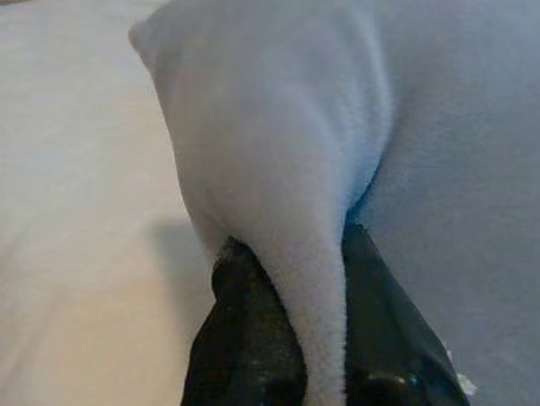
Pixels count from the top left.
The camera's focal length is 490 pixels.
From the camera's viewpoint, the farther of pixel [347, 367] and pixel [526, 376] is pixel [526, 376].
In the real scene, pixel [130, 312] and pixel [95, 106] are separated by 23.5cm, point to point.
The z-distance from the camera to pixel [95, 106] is 45.2cm.
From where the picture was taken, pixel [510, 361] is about 8.8cm away.
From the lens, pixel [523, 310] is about 9.2cm away.
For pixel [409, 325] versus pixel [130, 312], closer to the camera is pixel [409, 325].
